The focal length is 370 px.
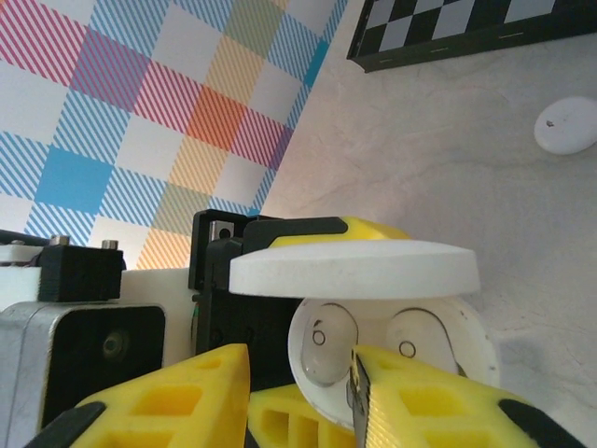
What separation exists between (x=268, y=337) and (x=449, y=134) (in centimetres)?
34.9

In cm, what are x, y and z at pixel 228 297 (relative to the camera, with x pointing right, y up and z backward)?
(-2.6, -2.8, -14.4)

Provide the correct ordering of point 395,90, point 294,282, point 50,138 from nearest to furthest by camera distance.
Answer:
point 294,282 < point 395,90 < point 50,138

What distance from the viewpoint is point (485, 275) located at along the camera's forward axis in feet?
1.13

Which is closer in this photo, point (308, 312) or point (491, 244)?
point (308, 312)

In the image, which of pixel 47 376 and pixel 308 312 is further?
pixel 308 312

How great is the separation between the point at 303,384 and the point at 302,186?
1.647 feet

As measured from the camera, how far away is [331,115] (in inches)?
22.92

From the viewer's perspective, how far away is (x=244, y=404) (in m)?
0.09

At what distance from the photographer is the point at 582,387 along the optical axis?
272mm

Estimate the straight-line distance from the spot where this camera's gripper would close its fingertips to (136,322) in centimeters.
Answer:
5.2

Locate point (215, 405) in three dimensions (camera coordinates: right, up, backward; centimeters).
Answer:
(-1.4, -3.1, -6.2)

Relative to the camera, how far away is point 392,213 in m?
0.45

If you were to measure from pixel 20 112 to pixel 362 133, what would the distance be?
1.547ft

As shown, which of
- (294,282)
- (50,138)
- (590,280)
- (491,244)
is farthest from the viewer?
(50,138)

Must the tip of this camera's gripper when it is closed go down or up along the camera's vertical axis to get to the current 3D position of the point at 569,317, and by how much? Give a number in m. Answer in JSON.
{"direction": "down", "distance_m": 0.038}

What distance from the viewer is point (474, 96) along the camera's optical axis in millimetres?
396

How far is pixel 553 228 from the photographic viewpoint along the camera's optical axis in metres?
0.31

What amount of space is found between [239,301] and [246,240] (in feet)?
0.10

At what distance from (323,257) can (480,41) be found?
413 millimetres

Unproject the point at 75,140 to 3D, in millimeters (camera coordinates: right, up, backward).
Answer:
(-325, 126, -539)

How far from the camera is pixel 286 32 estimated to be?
64.9cm

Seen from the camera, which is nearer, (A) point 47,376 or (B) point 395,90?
(A) point 47,376

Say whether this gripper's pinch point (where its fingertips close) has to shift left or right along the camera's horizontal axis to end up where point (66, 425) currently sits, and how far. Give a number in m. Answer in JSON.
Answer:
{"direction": "left", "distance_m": 0.037}

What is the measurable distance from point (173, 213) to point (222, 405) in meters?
0.63

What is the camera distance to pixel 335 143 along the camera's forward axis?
560mm

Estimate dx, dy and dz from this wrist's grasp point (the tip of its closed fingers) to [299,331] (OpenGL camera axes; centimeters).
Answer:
(0.0, 0.2, -2.1)
